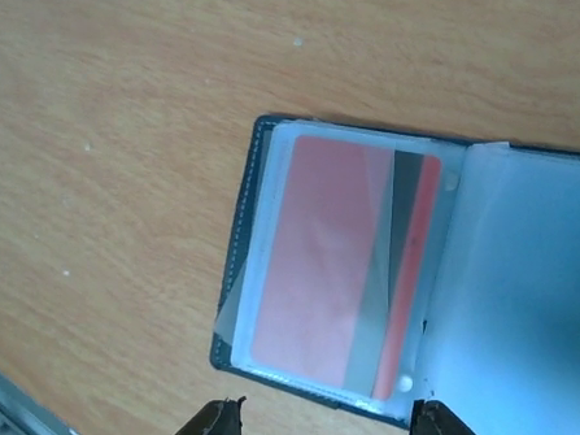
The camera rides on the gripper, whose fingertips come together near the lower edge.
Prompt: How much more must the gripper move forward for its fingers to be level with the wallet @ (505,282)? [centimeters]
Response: Roughly 6.9 centimeters.

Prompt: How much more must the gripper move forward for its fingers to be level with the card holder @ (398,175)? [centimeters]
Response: Roughly 9.6 centimeters.

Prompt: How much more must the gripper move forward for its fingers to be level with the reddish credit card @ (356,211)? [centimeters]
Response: Roughly 9.5 centimeters.

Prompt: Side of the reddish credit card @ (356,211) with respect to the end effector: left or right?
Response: Right.

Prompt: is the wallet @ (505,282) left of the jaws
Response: No.

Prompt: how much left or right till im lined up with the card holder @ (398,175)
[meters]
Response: Right: 0.025 meters.

